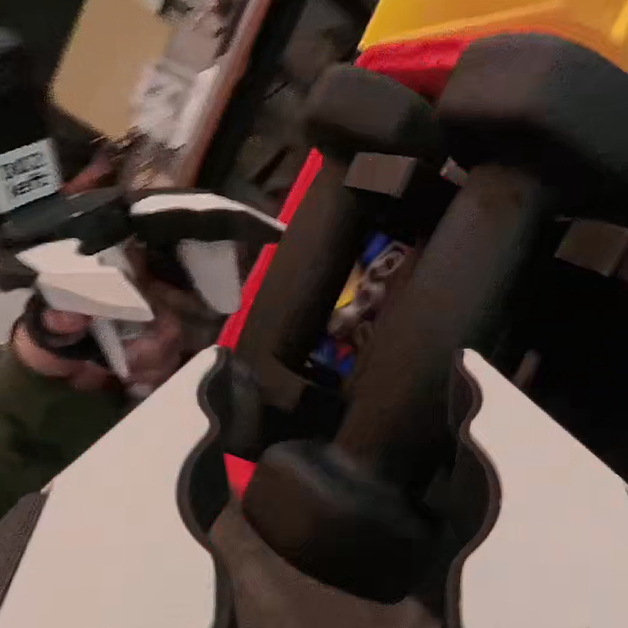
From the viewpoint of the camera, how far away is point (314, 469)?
0.168 meters

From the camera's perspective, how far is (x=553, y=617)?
69 mm

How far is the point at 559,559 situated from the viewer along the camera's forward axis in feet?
0.253

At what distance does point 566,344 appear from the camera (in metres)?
0.216

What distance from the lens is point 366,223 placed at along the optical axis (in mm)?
238

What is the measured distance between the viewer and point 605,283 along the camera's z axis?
16.3 cm

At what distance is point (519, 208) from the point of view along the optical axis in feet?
0.561

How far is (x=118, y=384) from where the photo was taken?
39.6 cm

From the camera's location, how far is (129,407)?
0.408 metres
